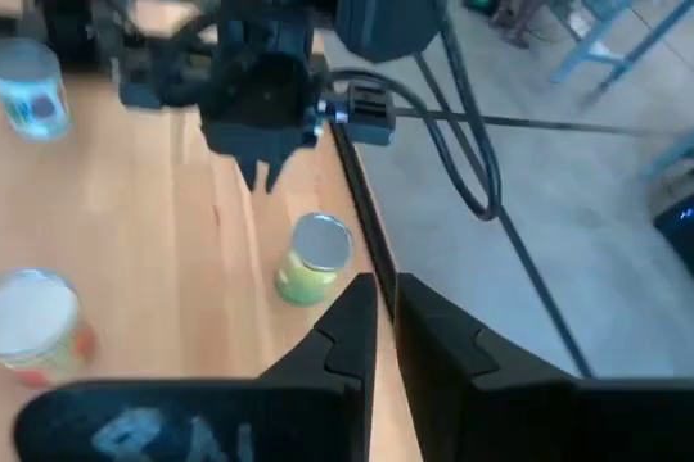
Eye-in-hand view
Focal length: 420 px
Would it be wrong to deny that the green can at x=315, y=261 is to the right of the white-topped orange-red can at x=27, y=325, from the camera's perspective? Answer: Yes
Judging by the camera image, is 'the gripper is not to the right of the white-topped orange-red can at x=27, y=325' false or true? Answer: False
